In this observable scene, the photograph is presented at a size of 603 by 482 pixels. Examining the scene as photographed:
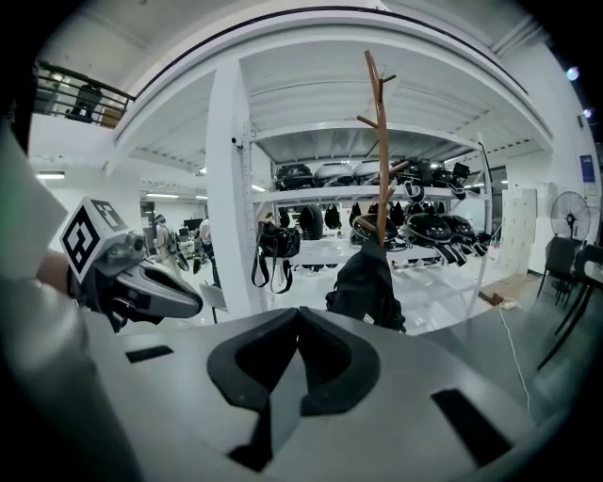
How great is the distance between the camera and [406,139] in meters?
0.812

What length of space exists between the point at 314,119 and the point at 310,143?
1.463 metres

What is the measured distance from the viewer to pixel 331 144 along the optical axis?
1.031 metres

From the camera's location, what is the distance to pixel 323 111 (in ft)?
5.593

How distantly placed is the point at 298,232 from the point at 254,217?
0.309 metres

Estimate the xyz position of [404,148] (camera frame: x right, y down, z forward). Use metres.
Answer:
(0.907, -0.806, 0.977)

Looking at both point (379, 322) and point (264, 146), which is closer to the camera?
point (379, 322)

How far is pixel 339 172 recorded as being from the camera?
34.73 inches

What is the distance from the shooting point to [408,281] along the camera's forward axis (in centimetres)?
118.7

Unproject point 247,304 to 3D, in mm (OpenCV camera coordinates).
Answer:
(-393, 469, 925)

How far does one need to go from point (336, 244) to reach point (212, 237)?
37.43 inches

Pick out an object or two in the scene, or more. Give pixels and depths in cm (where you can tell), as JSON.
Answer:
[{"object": "coat rack", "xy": [381, 141]}, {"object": "backpack", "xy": [366, 290], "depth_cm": 47.1}]

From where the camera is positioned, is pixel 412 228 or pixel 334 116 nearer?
pixel 412 228

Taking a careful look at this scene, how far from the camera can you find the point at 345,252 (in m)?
0.950

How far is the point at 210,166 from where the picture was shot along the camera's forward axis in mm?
783

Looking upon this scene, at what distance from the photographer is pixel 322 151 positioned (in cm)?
116.5

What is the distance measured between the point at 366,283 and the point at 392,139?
1.101 metres

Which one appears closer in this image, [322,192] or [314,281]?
[322,192]
